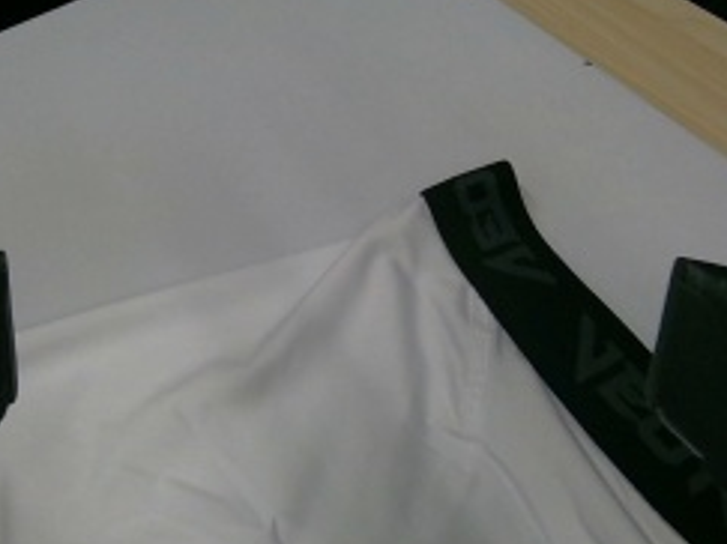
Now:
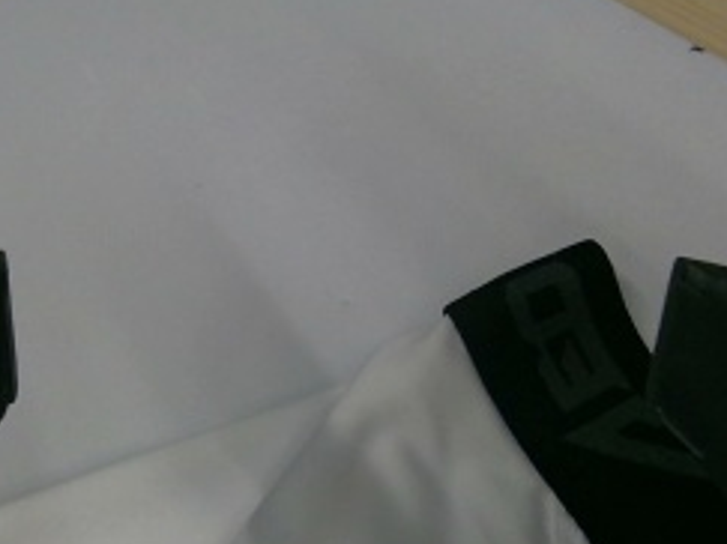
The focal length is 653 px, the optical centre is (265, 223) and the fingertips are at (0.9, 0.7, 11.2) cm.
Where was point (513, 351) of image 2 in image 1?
[457, 217]
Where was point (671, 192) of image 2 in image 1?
[558, 143]
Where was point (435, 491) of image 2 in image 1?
[410, 286]
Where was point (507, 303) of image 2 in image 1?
[454, 191]
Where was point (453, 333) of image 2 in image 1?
[424, 205]
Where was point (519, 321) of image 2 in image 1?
[461, 201]
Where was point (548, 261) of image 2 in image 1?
[481, 170]
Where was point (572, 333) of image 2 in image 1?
[491, 210]
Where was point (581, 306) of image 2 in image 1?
[496, 195]
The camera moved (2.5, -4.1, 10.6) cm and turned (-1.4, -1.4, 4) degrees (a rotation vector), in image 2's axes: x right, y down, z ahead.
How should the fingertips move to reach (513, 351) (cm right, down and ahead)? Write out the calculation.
In image 1: (457, 217)
Lens distortion: small
Without the rotation = (457, 217) rotated by (1.4, 1.4, -4) degrees = (473, 187)
Disparity in y = 187 - 351 = -164 px
Pixels from centre = 187 - 223 = -36 px
Depth = (focal length * move down - pixels from centre * move ahead) / disparity = (653 * (-4.1) - (-36) * 10.6) / (-164) = (-2677.3 - (-381.6)) / (-164) = -2295.7 / (-164) = 14.0 cm
Right of the camera = (x - centre x) * depth / focal length = (513 - 265) * 14.0 / 653 = 5.3 cm
Down from the camera = (y - centre y) * depth / focal length = (351 - 223) * 14.0 / 653 = 2.7 cm
Offset = (right, down, depth) - fingertips = (5.3, 2.7, 14.0) - (0.9, 0.7, 11.2) = (4.4, 2.0, 2.8) cm
Would the fingertips close on that exact spot? no
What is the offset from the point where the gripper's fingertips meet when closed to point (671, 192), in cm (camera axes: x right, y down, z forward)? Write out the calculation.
In image 1: (558, 143)
Lens distortion: small
Without the rotation = (558, 143) rotated by (1.4, 1.4, -4) degrees = (572, 105)
Disparity in x = 572 - 671 = -99 px
Pixels from centre = 572 - 265 = 307 px
Depth = (focal length * move right - pixels from centre * move ahead) / disparity = (653 * 2.5 - 307 * 10.6) / (-99) = (1632.5 - 3254.2) / (-99) = -1621.7 / (-99) = 16.4 cm
Right of the camera = (x - centre x) * depth / focal length = (671 - 265) * 16.4 / 653 = 10.2 cm
Down from the camera = (y - centre y) * depth / focal length = (192 - 223) * 16.4 / 653 = -0.8 cm
Offset = (right, down, depth) - fingertips = (10.2, -0.8, 16.4) - (0.9, 0.7, 11.2) = (9.3, -1.5, 5.2) cm
Would the fingertips close on that exact spot? no
